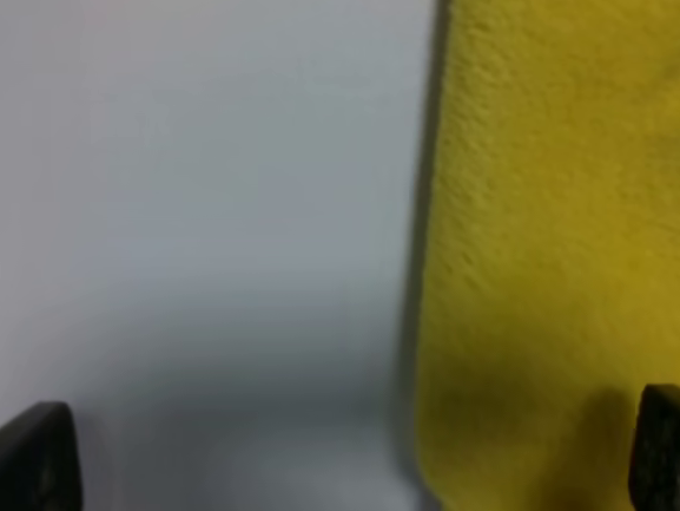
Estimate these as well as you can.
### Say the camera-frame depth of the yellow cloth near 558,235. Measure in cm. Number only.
13

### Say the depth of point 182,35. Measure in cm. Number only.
13

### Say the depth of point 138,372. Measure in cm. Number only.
15

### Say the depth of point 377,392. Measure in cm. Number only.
15

